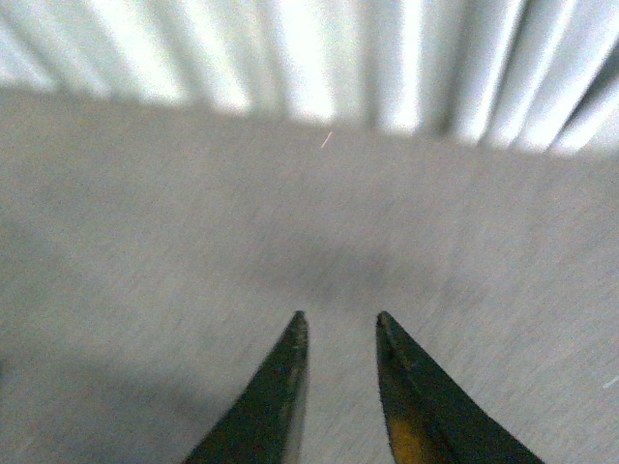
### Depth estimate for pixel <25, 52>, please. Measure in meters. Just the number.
0.652

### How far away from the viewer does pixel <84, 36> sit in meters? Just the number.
0.578

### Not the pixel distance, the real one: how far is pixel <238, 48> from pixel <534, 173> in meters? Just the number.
0.408

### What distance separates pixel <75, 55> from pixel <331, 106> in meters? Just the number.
0.432

